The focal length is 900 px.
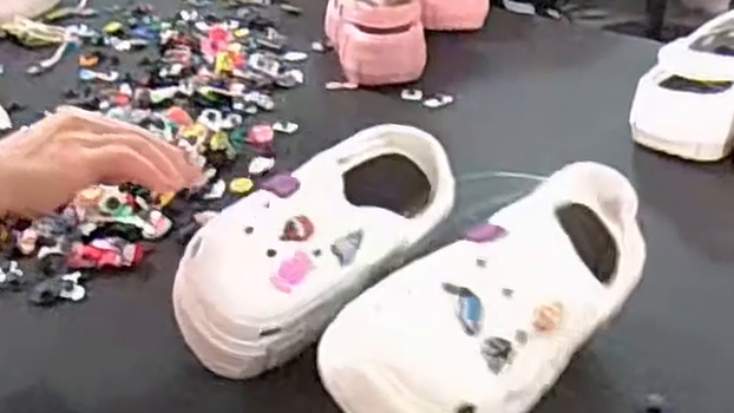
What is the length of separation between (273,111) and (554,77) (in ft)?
1.081

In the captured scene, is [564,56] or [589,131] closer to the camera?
[589,131]

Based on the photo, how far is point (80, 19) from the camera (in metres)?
1.269

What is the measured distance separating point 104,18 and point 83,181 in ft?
2.519

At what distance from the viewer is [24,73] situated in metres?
1.088

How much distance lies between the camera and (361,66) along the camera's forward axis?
105.6 cm

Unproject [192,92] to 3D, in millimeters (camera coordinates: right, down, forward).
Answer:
(-199, -131, 1020)

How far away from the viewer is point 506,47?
1.165m

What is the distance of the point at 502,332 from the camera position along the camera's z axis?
53.7 centimetres

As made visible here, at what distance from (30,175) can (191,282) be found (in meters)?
0.132

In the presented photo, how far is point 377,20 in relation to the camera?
3.477 ft

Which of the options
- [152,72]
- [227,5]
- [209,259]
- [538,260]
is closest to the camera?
[538,260]

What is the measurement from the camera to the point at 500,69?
3.667ft

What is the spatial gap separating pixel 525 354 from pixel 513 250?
0.201ft

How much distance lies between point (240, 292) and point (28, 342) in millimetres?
214

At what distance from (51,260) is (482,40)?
64.7 centimetres

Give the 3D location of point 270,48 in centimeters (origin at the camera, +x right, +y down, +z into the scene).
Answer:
(-12.4, -20.2, 115.5)

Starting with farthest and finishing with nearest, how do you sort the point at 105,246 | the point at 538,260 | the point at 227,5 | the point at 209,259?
1. the point at 227,5
2. the point at 105,246
3. the point at 209,259
4. the point at 538,260

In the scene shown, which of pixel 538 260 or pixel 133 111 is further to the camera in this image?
pixel 133 111

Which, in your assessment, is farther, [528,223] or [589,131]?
[589,131]

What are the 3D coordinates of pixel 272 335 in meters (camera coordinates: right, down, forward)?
(-0.063, 0.086, 0.597)

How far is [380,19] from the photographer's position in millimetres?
1059

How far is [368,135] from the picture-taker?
2.238 ft
